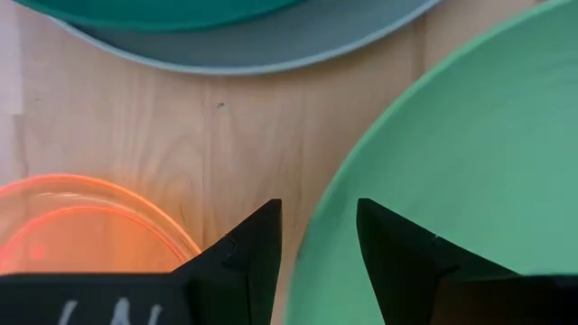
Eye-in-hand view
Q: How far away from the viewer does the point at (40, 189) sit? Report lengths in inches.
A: 6.1 inches.
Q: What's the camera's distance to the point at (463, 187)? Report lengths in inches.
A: 5.3 inches.
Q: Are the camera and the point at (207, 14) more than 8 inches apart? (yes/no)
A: No.
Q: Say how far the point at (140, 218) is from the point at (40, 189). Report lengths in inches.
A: 2.3 inches.
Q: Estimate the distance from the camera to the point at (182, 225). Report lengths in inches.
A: 6.0 inches.
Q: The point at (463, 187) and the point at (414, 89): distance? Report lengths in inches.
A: 2.0 inches.
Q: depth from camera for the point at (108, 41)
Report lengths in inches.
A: 5.3 inches.
